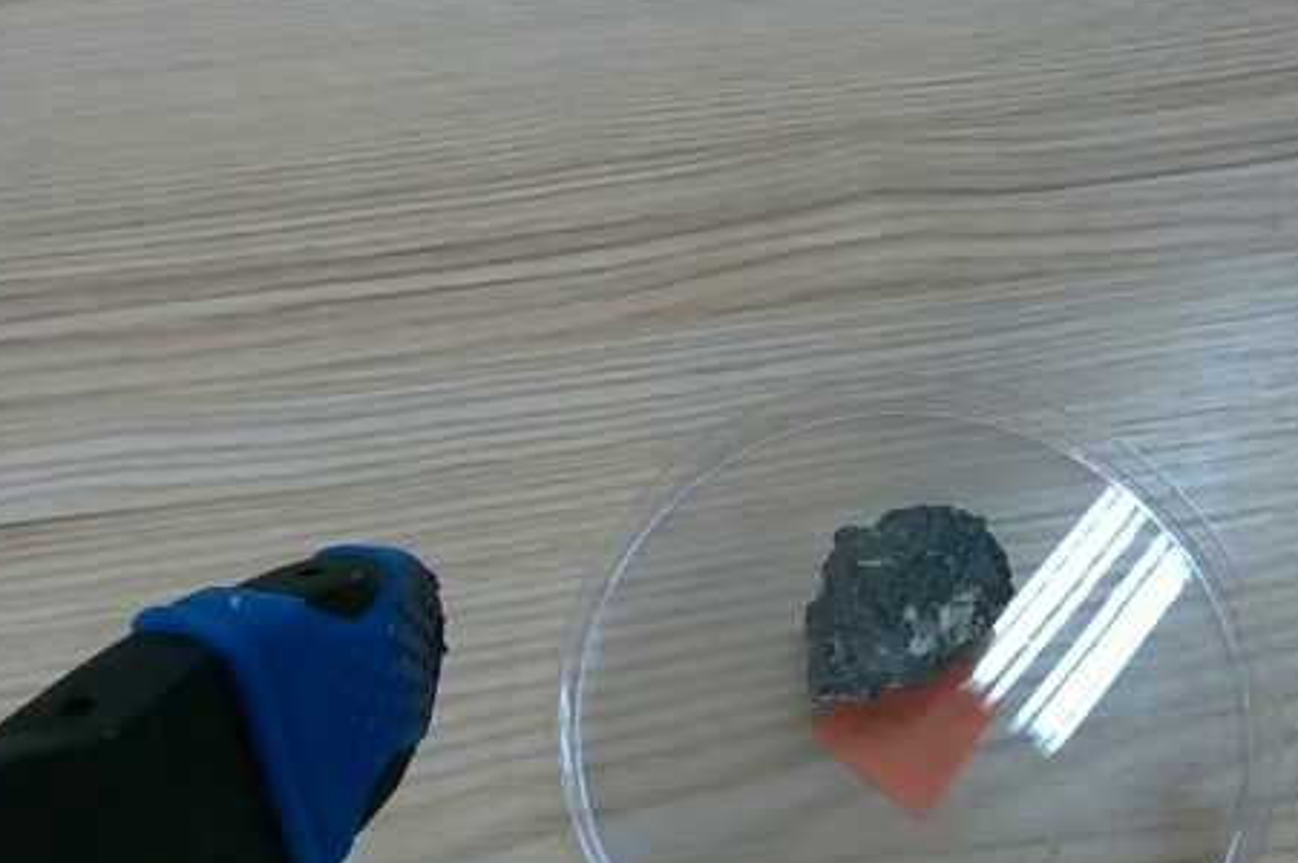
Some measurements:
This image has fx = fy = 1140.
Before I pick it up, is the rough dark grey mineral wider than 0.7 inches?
Yes

